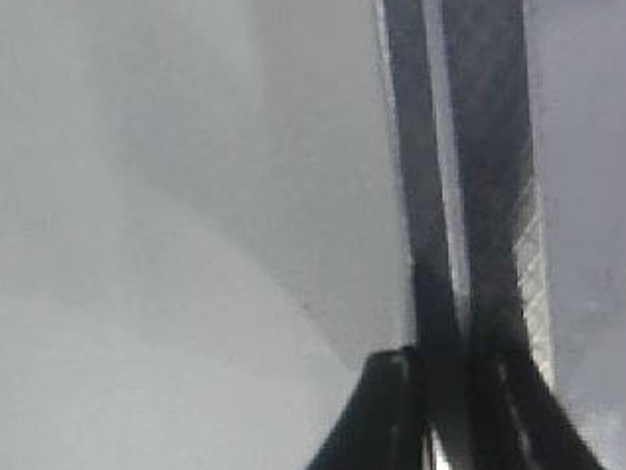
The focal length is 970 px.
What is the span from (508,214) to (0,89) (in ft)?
0.202

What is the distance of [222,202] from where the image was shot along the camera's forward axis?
124 mm

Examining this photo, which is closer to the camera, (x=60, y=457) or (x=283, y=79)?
(x=283, y=79)

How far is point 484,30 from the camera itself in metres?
0.102

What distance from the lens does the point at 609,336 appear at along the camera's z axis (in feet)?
0.385

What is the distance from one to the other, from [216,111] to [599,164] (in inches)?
1.82

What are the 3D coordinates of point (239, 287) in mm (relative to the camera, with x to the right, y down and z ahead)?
(-9, 7, 128)

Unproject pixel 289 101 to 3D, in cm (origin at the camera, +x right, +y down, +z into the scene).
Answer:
(-0.3, -1.6, 11.7)

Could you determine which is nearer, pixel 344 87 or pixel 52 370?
pixel 344 87

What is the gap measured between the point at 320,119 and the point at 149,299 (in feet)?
0.110

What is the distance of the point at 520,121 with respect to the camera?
0.106 metres

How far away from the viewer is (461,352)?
0.391 ft

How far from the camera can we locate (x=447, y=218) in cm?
11.2

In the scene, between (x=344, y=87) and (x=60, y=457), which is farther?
(x=60, y=457)

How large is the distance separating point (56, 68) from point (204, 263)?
1.18 inches

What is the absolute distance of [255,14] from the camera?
4.47 inches

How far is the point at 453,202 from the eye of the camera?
111mm

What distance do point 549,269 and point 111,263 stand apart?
55 mm

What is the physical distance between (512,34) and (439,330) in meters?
0.038

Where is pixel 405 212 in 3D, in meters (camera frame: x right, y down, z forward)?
(0.011, -0.003, 0.118)

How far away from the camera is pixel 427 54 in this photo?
0.105 m
